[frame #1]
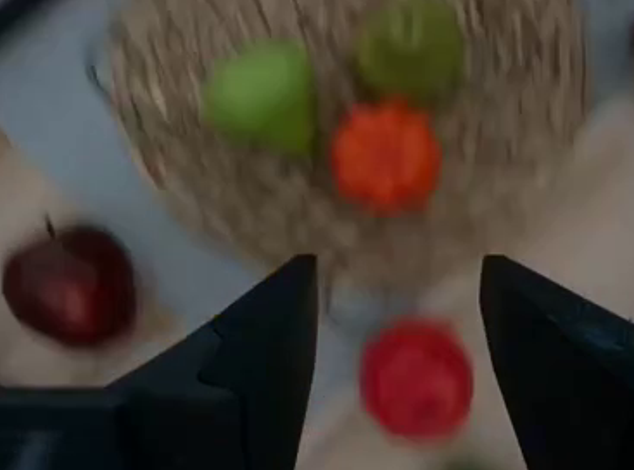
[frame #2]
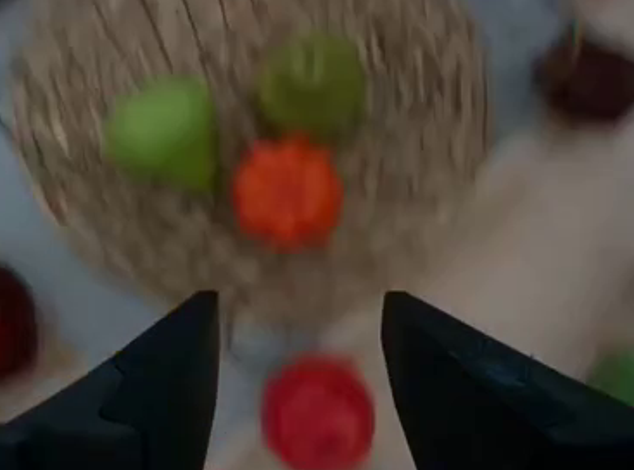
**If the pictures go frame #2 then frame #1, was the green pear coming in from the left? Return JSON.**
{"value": "yes"}

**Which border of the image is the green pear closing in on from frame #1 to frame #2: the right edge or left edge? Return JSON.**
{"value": "left edge"}

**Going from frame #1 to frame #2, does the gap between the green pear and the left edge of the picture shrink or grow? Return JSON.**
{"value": "shrink"}

